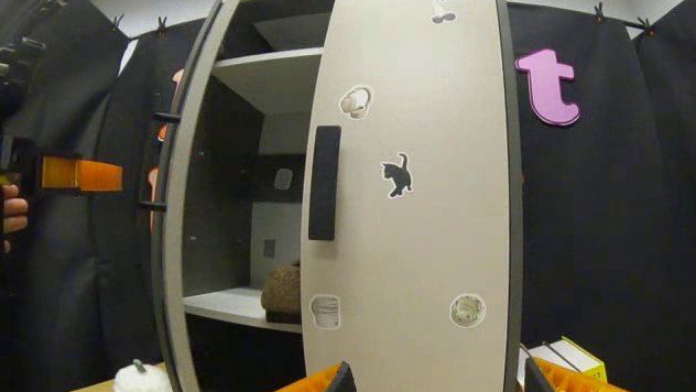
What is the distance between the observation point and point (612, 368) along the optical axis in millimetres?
657

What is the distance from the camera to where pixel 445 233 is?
1.342 feet

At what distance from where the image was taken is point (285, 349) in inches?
29.52

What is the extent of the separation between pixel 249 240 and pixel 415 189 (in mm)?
523

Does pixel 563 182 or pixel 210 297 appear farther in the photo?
pixel 563 182

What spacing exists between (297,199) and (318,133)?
1.357ft

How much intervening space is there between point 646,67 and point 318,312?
4.157 ft

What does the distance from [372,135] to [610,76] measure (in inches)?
36.21

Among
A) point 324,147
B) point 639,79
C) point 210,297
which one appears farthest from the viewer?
point 639,79

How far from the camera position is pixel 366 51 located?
1.553ft

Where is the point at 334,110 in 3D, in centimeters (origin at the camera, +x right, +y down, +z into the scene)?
(-2.2, -12.9, 46.4)

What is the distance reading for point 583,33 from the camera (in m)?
0.878

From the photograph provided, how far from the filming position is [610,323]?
2.277 feet

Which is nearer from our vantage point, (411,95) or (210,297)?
(411,95)

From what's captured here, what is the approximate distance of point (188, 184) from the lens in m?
0.586

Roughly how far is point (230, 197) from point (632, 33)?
1.449 m

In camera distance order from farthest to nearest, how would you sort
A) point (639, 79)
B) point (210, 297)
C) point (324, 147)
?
point (639, 79) → point (210, 297) → point (324, 147)

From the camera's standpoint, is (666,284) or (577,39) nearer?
(666,284)

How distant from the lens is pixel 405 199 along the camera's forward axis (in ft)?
1.393

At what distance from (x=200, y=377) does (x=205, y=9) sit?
1827mm

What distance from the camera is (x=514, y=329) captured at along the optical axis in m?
0.374

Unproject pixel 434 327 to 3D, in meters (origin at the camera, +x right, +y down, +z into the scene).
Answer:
(0.099, 0.184, 0.395)

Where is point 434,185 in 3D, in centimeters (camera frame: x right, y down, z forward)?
(10.5, -1.5, 42.0)
